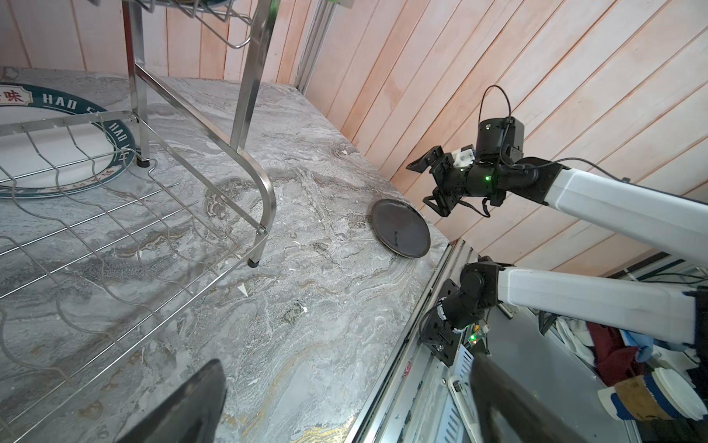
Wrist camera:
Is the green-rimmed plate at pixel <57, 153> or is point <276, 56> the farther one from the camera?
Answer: Point <276, 56>
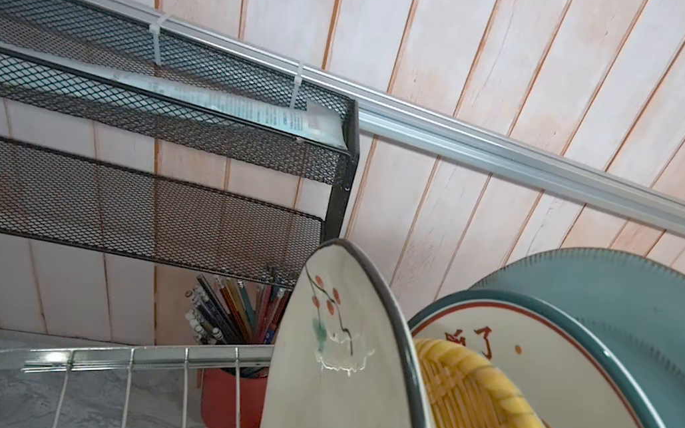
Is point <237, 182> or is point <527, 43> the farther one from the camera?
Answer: Point <237, 182>
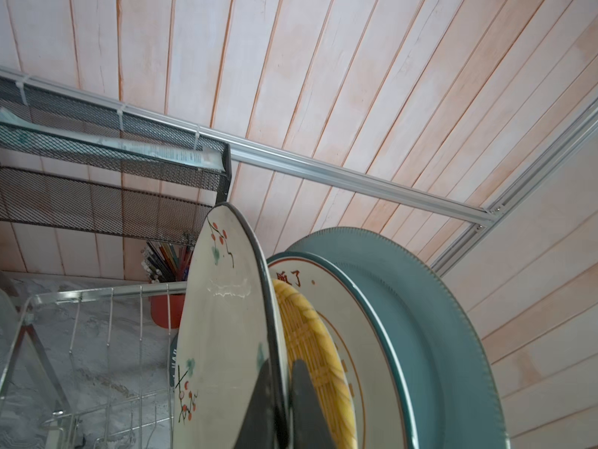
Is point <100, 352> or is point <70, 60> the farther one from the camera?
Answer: Point <100, 352>
